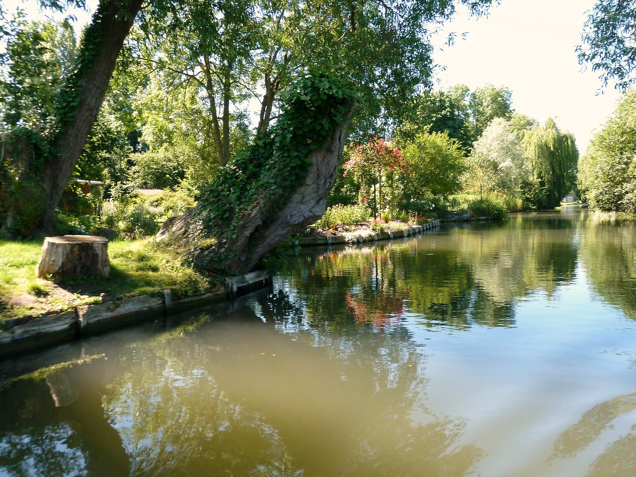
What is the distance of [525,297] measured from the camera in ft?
31.0

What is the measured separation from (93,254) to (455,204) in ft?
118

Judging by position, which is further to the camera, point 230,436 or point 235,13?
point 235,13

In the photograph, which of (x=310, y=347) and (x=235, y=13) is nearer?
(x=310, y=347)

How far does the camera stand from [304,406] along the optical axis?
473cm

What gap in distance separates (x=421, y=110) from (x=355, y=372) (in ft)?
38.2

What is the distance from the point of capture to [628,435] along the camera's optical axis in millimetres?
4054

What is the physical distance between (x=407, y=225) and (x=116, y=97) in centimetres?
1693

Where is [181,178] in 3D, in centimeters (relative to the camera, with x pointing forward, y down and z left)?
(2936, -372, 846)

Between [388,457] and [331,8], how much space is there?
11.9 m

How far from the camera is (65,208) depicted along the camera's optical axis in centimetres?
1270

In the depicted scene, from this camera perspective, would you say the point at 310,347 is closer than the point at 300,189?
Yes

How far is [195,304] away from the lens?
358 inches

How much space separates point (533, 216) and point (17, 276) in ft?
137

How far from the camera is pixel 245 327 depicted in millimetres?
7741

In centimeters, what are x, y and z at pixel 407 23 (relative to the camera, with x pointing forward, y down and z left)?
(1293, -585, -244)

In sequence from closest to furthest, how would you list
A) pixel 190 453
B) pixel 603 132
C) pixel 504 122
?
1. pixel 190 453
2. pixel 603 132
3. pixel 504 122

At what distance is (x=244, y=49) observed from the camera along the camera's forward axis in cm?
1246

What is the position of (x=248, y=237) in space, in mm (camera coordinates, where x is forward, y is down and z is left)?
(9811, -26, 1427)

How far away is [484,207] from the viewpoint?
127 ft

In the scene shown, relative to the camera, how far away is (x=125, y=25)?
1009cm

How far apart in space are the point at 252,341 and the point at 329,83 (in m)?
5.08

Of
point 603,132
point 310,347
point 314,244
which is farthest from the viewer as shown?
point 603,132
